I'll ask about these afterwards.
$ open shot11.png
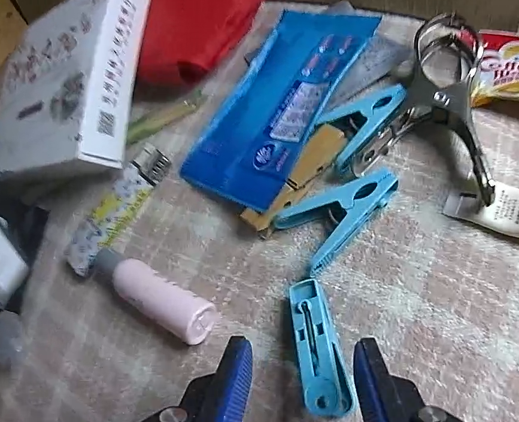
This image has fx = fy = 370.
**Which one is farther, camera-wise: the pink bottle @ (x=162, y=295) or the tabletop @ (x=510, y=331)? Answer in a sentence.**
In terms of distance to the camera, between the pink bottle @ (x=162, y=295) and the tabletop @ (x=510, y=331) the larger belongs to the pink bottle.

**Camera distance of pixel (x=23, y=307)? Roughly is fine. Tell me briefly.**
Pixel (x=23, y=307) has a depth from the camera of 203 mm.

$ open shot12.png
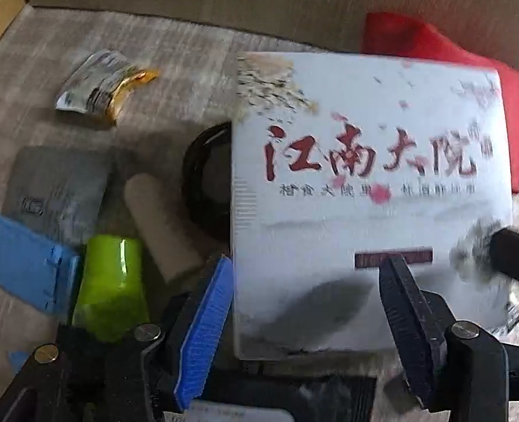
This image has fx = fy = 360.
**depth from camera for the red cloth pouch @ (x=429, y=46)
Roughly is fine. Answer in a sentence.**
The distance between the lens and the red cloth pouch @ (x=429, y=46) is 156 mm.

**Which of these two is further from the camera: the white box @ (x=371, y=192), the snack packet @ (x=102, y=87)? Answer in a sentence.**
Looking at the white box @ (x=371, y=192) and the snack packet @ (x=102, y=87), the one further back is the snack packet.

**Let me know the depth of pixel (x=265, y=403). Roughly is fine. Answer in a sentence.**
By my estimate, pixel (x=265, y=403) is 131 mm from the camera.

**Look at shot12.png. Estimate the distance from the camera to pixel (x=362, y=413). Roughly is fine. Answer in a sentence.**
From where the picture was taken, pixel (x=362, y=413) is about 136 mm away.

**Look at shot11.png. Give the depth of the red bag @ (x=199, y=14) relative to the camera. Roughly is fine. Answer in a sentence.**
From where the picture was taken, the red bag @ (x=199, y=14) is about 199 mm away.

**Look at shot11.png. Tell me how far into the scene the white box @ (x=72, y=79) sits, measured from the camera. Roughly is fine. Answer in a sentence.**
The white box @ (x=72, y=79) has a depth from the camera of 183 mm.

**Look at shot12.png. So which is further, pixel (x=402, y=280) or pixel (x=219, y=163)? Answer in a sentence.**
Given pixel (x=402, y=280) and pixel (x=219, y=163), the farther one from the lens is pixel (x=219, y=163).

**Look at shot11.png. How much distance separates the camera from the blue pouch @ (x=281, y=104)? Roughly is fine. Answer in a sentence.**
From the lens, the blue pouch @ (x=281, y=104) is about 179 mm away.

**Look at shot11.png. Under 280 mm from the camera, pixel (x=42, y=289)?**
Yes

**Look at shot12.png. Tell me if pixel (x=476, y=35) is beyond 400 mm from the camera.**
No

